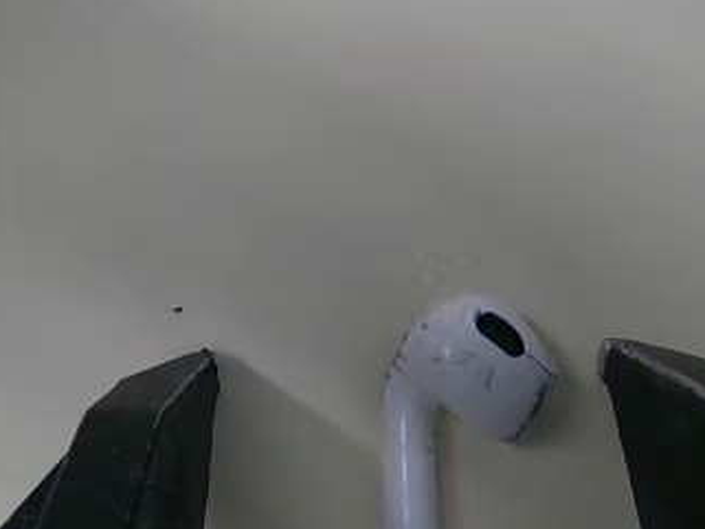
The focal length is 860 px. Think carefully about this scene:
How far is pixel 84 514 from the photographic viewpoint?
6.6 cm

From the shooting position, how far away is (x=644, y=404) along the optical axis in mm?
95

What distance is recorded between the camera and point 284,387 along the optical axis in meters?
0.103

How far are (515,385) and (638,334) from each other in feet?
0.054

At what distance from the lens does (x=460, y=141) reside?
108 millimetres

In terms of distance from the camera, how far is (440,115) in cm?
10.9

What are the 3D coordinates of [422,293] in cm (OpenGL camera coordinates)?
(0.8, -0.4, -10.4)

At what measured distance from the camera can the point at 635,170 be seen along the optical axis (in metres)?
0.106

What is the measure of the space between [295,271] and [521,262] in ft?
0.091

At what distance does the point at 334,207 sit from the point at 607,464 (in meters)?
0.045

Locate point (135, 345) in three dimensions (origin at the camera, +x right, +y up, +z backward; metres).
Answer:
(-0.027, -0.010, -0.105)

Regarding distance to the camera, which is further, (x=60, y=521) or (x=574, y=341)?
(x=574, y=341)

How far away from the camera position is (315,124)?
0.360 ft

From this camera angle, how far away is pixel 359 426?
10.2cm

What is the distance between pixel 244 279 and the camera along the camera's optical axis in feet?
0.348

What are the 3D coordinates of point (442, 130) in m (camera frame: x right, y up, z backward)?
(0.011, 0.017, -0.109)

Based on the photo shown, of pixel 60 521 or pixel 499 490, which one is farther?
pixel 499 490

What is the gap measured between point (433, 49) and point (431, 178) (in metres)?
0.017

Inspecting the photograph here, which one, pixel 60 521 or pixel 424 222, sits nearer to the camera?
pixel 60 521
